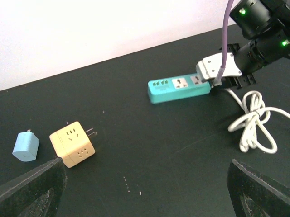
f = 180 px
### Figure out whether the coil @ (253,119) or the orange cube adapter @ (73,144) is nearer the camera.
The orange cube adapter.

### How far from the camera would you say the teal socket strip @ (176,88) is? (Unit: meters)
0.419 m.

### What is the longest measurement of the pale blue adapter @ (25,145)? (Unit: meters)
0.057 m.

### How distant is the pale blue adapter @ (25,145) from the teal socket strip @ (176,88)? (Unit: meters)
0.332 m.

